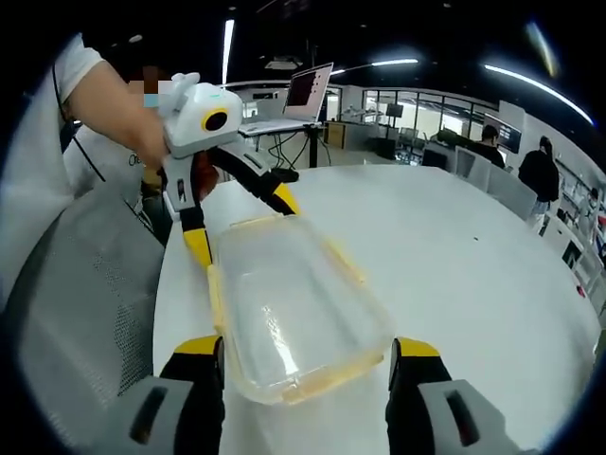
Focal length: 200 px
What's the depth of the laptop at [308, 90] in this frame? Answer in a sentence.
Looking through the camera, the laptop at [308, 90] is about 59.9 centimeters away.
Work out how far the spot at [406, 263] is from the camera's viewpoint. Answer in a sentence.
Relative to the camera, the spot at [406, 263] sits at a depth of 27.2 centimeters.
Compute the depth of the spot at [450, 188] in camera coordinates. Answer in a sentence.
The spot at [450, 188] appears at a camera distance of 60.1 centimeters.
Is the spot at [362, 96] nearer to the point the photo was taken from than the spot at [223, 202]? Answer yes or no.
no
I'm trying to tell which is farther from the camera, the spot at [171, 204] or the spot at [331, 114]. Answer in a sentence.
Depth comparison of the spot at [171, 204] and the spot at [331, 114]: the farther is the spot at [331, 114].
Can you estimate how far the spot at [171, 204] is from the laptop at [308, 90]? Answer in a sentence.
Taking depth into account, the laptop at [308, 90] and the spot at [171, 204] are 71.1 centimeters apart.
